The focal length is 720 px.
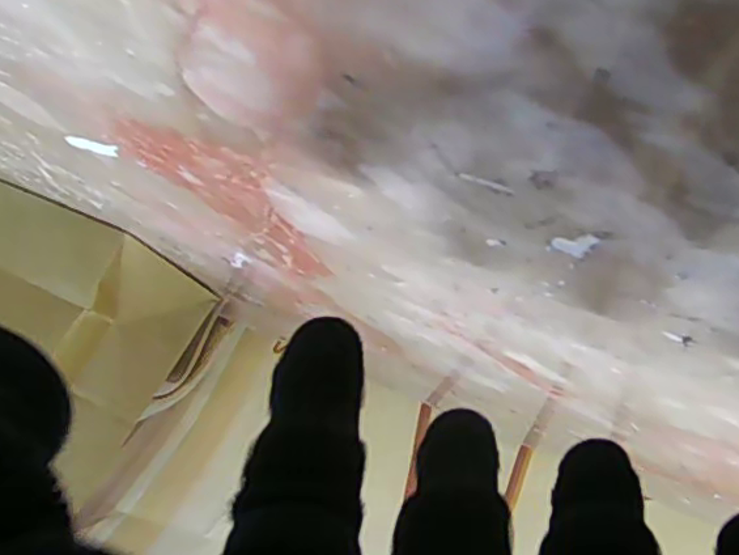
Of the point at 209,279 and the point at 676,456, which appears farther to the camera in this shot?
the point at 209,279

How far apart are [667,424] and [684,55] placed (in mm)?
197

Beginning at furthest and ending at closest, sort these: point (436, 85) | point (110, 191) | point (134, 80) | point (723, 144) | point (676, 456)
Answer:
point (110, 191)
point (676, 456)
point (134, 80)
point (436, 85)
point (723, 144)

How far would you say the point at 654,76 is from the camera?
9.4 centimetres

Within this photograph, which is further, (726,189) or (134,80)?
(134,80)

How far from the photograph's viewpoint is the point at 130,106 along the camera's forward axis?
0.216 meters

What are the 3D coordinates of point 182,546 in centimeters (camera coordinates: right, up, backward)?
(-17.3, -25.0, -66.5)

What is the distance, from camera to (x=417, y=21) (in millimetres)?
109

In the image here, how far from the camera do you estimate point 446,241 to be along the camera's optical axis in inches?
7.41

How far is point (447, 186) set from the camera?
0.512 feet

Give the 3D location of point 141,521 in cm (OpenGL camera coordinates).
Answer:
(-21.7, -23.4, -69.0)

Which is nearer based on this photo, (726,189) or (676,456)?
(726,189)

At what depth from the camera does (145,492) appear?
706mm

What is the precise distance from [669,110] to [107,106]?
0.180 meters

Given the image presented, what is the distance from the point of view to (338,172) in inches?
7.08

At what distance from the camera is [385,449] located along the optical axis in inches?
24.68

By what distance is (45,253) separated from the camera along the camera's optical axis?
48.3cm

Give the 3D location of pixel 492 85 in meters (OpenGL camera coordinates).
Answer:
(0.020, 0.030, -0.114)

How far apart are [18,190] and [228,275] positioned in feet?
0.617

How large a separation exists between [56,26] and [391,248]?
105 mm

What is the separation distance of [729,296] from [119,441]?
479 millimetres

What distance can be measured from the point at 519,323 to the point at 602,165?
0.371 feet

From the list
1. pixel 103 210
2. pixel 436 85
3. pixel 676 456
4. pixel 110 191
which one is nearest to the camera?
pixel 436 85
